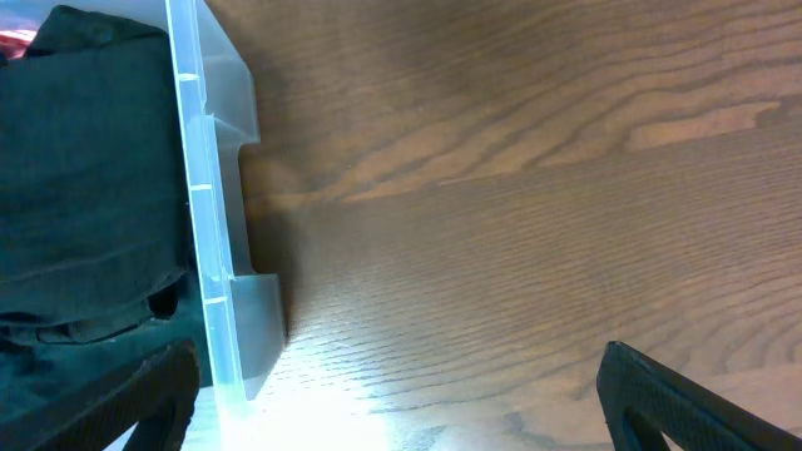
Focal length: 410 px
How far must the arm move sideways so the gripper is aligned with the container @ (x=206, y=251)?
Answer: 9 centimeters left
How deep is the container @ (x=206, y=251) relative to the fingertips, in the gripper's pointing direction?
Answer: 9 centimeters
